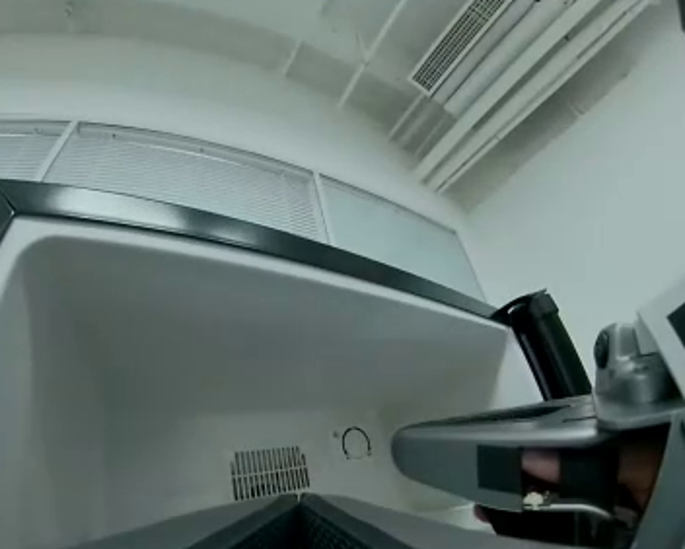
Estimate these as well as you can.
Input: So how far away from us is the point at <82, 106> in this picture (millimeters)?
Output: Around 981mm.
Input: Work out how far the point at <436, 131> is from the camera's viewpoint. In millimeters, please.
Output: Maybe 2166mm.
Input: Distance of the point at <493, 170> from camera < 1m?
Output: no
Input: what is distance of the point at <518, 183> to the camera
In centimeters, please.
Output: Roughly 195.1cm from the viewpoint.
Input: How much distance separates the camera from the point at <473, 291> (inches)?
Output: 69.1in from the camera.
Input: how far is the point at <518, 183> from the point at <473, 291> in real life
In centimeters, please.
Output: I'd say 85.7cm.
